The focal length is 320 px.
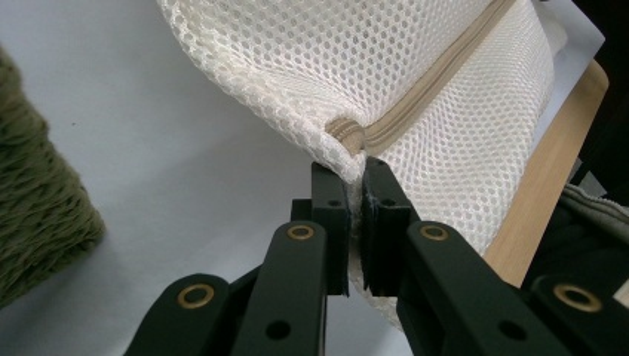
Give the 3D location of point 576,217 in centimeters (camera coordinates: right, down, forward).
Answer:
(23.7, 3.5, 29.0)

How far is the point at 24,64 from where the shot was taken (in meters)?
0.139

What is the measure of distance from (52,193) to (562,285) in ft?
0.353

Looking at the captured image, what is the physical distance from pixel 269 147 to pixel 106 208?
0.078 m

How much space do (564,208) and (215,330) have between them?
34.4 cm

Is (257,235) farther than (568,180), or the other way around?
(568,180)

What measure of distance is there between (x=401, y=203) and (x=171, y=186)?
108mm

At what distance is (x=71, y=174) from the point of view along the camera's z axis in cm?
7.5

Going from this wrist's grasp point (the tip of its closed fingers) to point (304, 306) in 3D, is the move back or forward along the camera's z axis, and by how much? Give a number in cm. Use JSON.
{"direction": "back", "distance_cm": 5.8}

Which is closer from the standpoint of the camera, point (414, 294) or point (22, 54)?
point (414, 294)

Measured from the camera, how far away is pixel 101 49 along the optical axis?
6.04 inches

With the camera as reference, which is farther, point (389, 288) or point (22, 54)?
point (22, 54)

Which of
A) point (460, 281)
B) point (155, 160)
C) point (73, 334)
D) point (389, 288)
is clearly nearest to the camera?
point (460, 281)

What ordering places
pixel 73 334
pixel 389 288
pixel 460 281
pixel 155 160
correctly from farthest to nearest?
1. pixel 155 160
2. pixel 73 334
3. pixel 389 288
4. pixel 460 281

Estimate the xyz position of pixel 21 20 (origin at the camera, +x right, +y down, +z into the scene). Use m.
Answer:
(-0.132, -0.071, 0.144)

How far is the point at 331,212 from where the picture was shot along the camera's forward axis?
8.0 centimetres

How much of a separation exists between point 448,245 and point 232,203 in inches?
4.25

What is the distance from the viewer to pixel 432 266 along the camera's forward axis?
62 mm

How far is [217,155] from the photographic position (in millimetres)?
158

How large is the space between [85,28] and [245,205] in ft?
0.376

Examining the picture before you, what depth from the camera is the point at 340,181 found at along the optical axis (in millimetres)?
93

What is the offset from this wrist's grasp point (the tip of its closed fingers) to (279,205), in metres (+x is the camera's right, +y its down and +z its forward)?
(-0.027, 0.012, 0.050)

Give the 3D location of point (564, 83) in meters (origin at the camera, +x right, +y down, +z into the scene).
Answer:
(0.254, -0.096, 0.324)

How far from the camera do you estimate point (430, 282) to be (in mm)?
61

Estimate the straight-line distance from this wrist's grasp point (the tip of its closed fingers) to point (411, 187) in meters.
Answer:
0.063

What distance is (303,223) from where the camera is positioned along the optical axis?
7.7 cm

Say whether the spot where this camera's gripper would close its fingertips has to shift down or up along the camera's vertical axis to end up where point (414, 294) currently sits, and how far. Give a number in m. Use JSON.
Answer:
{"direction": "down", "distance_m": 0.025}
